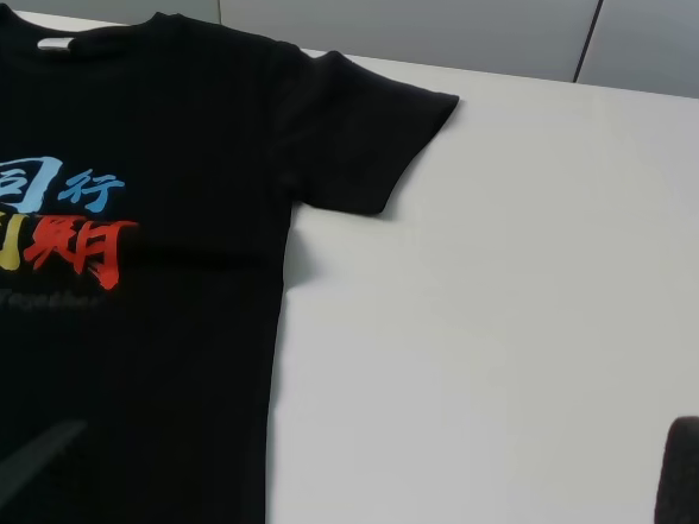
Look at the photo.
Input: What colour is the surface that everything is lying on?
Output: The surface is white.
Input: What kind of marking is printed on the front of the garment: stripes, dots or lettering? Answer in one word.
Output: Lettering
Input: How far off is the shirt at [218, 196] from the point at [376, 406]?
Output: ~18.2 centimetres
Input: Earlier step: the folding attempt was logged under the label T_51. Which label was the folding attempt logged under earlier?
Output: It was logged under the label T_51.
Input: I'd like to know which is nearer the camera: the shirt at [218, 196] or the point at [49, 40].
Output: the shirt at [218, 196]
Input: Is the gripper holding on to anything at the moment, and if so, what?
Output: Nothing that can be seen
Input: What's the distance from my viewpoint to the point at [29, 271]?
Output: ~43.1 centimetres
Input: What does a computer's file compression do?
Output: It makes files take up less storage space by encoding their data more efficiently.
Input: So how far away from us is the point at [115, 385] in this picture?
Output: ~38.4 centimetres
